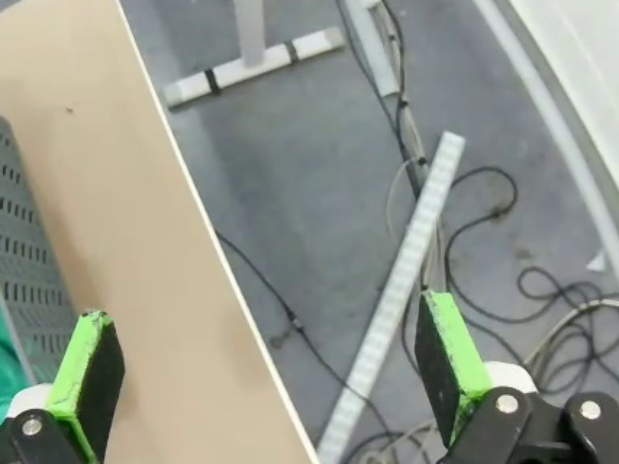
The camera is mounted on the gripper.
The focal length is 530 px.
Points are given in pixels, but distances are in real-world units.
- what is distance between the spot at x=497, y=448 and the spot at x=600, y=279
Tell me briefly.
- Estimated: 1.46 metres.
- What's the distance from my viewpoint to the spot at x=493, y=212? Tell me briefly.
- 1.33 metres from the camera.
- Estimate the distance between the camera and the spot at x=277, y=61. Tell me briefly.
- I'd estimate 1.35 metres.
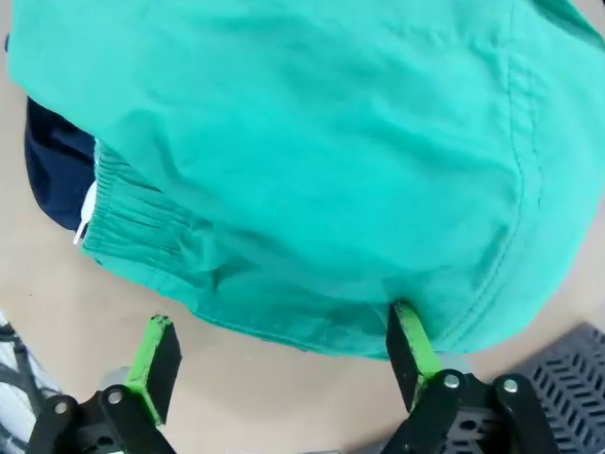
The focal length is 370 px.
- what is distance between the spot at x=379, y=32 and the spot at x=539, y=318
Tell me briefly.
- Estimated: 0.28 metres.
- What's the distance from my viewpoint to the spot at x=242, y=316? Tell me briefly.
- 0.15 metres from the camera.
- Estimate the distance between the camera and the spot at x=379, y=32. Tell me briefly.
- I'd estimate 0.10 metres.
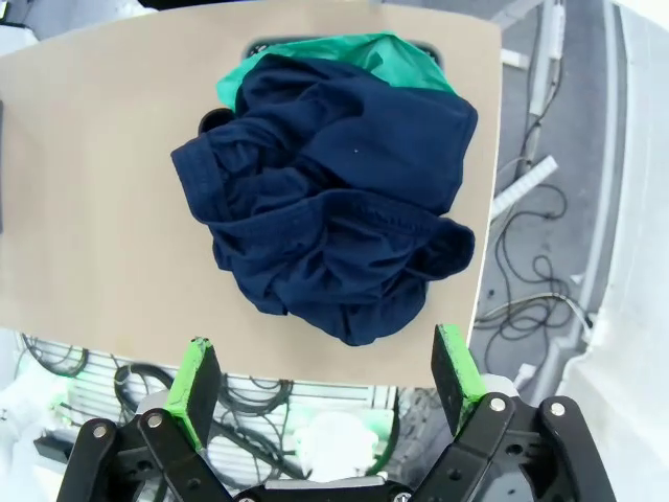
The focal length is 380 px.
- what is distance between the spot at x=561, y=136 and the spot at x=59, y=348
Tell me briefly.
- Estimated: 1.87 metres.
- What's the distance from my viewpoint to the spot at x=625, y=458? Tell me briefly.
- 0.93 metres from the camera.
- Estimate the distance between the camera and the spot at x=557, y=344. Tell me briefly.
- I'd estimate 1.53 metres.
